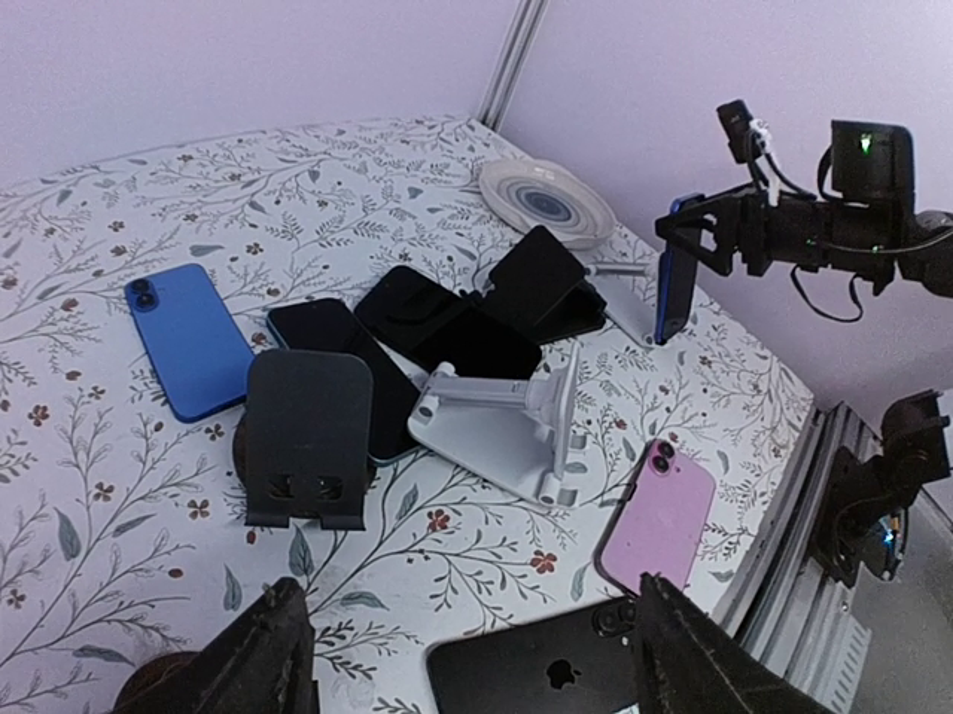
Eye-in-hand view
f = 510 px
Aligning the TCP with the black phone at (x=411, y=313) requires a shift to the left.
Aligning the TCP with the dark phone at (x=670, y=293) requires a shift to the right.
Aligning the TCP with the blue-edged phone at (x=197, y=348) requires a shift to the left.
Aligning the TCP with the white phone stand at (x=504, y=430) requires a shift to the right.
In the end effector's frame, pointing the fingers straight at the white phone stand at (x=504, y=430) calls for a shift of 2 cm right and 12 cm down.
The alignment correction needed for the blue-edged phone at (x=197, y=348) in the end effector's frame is 19 cm left and 5 cm down.
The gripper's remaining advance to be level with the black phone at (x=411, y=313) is 31 cm.
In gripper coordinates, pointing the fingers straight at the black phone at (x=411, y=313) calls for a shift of 5 cm left and 6 cm down.
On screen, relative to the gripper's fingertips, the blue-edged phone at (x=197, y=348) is higher.
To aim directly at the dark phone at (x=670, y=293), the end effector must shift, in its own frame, down.
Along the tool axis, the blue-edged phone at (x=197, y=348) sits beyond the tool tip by 23 cm.
